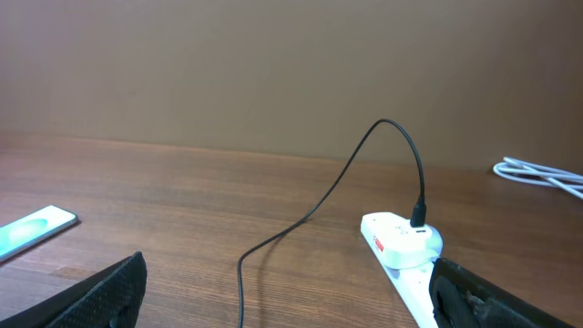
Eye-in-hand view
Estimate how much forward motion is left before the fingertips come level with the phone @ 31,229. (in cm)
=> 23.9 cm along the approach axis.
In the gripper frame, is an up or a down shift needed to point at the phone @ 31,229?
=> The gripper should go down.
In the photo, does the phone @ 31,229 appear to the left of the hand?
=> Yes.
